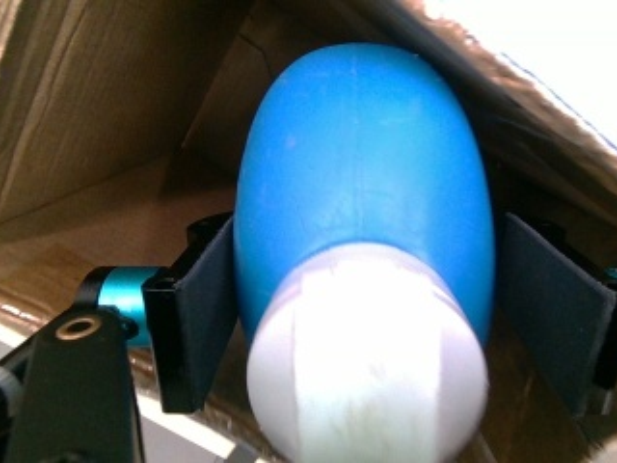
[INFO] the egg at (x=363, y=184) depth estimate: 6.8 cm
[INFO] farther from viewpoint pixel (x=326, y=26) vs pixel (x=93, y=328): pixel (x=326, y=26)
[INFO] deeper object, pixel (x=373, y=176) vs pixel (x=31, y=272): pixel (x=31, y=272)
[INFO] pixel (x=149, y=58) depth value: 13.6 cm
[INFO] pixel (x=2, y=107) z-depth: 8.4 cm
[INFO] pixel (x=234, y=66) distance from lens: 22.1 cm
